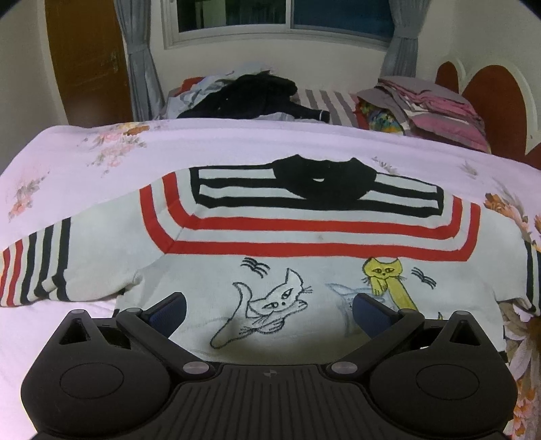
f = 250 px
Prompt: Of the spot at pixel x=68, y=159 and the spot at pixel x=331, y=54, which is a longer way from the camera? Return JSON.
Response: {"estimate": "spot at pixel x=331, y=54"}

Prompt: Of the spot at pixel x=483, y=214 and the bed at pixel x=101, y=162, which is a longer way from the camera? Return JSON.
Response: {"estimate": "bed at pixel x=101, y=162"}

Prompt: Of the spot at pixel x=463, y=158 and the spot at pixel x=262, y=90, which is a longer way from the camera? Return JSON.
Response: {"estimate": "spot at pixel x=262, y=90"}

